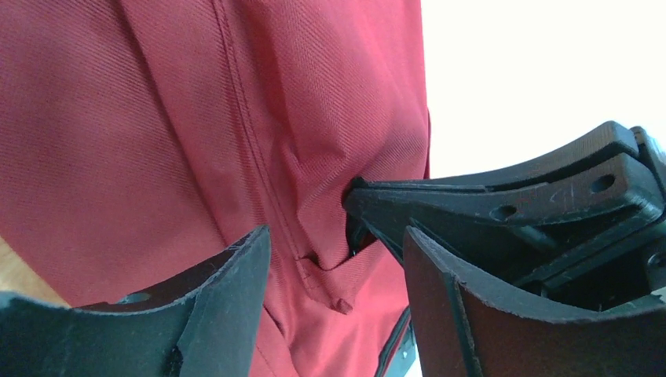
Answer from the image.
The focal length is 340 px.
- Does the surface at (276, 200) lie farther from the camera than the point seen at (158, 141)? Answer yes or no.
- yes
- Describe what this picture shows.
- A close-up of reddish fabric with seams and folds, with black gripper parts in front of it and a bright white area behind.
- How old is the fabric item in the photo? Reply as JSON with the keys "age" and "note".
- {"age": null, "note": "The photo can't show how old the fabric item is."}
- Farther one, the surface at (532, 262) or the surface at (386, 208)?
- the surface at (386, 208)
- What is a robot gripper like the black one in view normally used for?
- Grasping and holding objects.
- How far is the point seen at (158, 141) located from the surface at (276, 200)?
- approx. 0.057 m
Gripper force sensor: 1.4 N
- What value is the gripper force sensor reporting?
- The gripper force sensor reports 1.4 N.
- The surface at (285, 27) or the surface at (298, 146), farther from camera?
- the surface at (298, 146)
